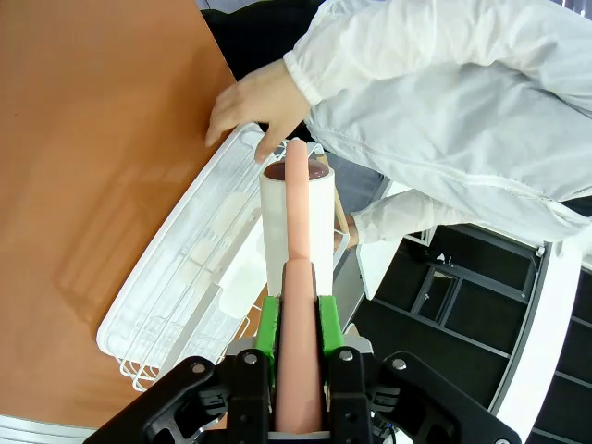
does the table at [92, 140] exceed 0.8 ft in distance from the camera
Write 1 for yes and 0 for no.
=> 1
Quick one: how much further out is point [432, 250] than point [532, 431]?
=> approx. 6.5 ft
Tell me the distance from the viewpoint to the lint roller at [296, 209].
=> approx. 0.5 ft
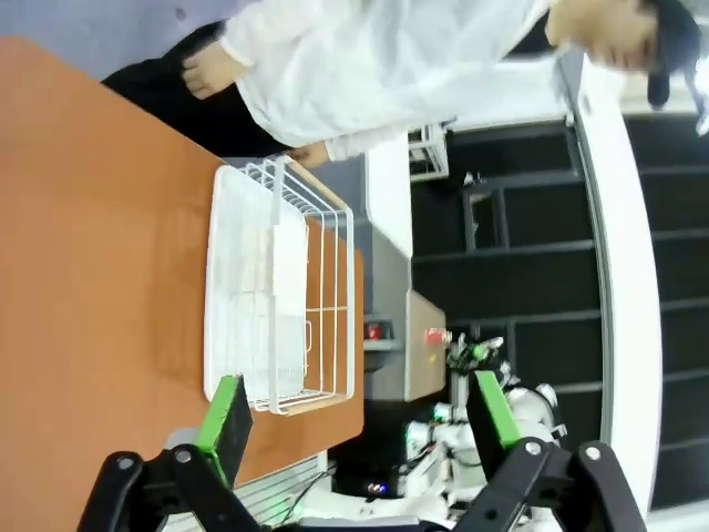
does the table at [90, 278] exceed 0.68 ft in distance from the camera
Write 1 for yes and 0 for no.
=> 1
Quick one: how much further out is point [392, 154] than the rack at [278, 300]?
=> approx. 3.4 ft
Tell me the distance from the viewpoint to point [592, 108].
=> approx. 15.7 ft
